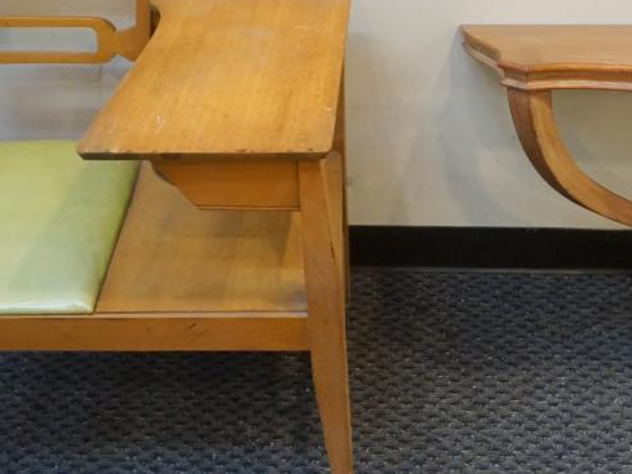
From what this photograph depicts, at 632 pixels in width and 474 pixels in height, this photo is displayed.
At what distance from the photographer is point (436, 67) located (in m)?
2.13

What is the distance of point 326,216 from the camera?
1.42 m

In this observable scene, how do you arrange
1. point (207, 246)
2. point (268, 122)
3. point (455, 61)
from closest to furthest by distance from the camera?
point (268, 122)
point (207, 246)
point (455, 61)

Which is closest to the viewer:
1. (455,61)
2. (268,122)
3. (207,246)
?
(268,122)

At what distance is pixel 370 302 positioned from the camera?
229 cm

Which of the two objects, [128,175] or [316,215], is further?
[128,175]

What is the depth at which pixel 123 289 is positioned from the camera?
5.33 ft

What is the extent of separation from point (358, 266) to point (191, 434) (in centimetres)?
61

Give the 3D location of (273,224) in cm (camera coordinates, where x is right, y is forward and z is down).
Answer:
(-7, 176, -2)

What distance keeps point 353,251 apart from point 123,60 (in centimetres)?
62

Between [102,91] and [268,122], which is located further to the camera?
[102,91]

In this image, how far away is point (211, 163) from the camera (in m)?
1.38

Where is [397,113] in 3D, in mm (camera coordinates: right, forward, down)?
(162, 2188, -248)

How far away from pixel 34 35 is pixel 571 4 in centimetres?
103

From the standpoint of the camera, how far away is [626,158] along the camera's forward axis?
2204 mm

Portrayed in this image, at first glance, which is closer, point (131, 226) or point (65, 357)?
point (131, 226)

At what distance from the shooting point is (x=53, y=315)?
62.3 inches

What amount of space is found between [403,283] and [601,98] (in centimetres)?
57

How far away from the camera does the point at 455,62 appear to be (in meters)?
2.12

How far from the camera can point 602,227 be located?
232cm

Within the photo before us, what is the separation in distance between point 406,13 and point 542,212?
0.53 meters

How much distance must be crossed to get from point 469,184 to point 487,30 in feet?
1.20

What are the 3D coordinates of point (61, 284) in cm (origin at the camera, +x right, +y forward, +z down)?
(-36, 160, 7)
